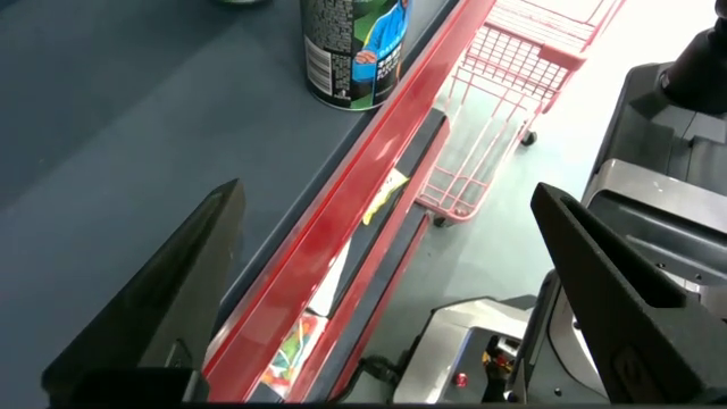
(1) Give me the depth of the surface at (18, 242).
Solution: Roughly 20.5 centimeters from the viewpoint.
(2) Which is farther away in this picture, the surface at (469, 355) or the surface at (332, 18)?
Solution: Looks like the surface at (469, 355).
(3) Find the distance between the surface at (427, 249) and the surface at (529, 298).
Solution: Roughly 36.3 centimeters.
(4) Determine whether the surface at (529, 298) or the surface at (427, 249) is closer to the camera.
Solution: The surface at (529, 298) is nearer.
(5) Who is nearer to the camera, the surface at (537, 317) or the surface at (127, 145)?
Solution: Pretty sure it's the surface at (127, 145).
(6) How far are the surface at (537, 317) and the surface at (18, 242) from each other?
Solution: It comes to 42.2 centimeters.
